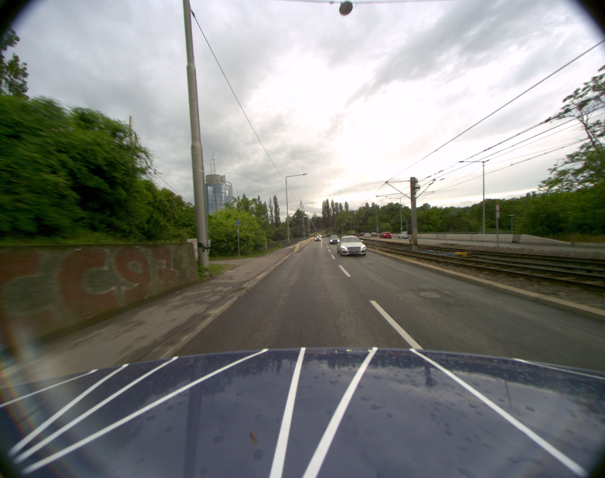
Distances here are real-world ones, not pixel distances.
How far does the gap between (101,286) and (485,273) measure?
458 inches

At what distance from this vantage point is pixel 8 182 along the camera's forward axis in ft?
13.3

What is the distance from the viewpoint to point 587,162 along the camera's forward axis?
59.8 feet

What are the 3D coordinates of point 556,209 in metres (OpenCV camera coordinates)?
(25.09, -3.14, 21.06)

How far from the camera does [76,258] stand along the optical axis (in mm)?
3686

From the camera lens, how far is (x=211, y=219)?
18.7 meters

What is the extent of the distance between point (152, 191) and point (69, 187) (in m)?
3.90

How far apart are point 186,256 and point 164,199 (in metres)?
4.77

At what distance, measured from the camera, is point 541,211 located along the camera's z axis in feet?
71.0

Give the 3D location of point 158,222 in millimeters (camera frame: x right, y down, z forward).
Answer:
(-6346, -837, 9293)

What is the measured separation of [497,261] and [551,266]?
2.03 metres

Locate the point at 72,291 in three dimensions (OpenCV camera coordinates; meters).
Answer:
(-3.86, 0.83, 3.55)

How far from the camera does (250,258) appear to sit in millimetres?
15923

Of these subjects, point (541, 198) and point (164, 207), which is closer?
point (164, 207)

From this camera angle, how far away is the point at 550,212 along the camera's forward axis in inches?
854

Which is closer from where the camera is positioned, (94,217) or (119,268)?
(119,268)

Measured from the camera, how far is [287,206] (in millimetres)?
32225

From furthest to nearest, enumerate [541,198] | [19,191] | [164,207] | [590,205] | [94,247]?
1. [541,198]
2. [590,205]
3. [164,207]
4. [94,247]
5. [19,191]

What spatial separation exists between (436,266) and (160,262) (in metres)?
11.2

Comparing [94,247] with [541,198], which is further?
[541,198]

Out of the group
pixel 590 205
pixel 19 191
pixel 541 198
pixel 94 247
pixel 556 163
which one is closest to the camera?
pixel 19 191

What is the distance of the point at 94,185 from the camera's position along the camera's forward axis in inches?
209

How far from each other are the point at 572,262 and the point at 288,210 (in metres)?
27.5
